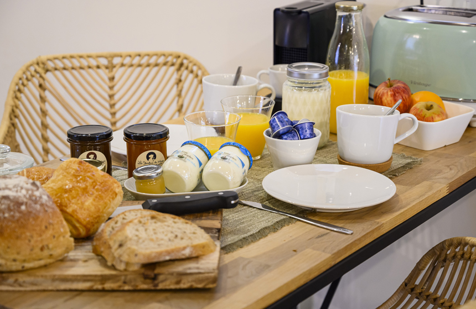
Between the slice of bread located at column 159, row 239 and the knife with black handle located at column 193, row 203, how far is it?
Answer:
0.109 m
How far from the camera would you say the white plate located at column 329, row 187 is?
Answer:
1.023 m
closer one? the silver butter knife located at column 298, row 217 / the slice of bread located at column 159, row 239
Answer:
the slice of bread
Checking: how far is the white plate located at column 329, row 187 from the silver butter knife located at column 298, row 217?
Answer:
0.101 m
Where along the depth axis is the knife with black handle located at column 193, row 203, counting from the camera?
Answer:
0.899 m
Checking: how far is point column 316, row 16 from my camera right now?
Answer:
1.480 m
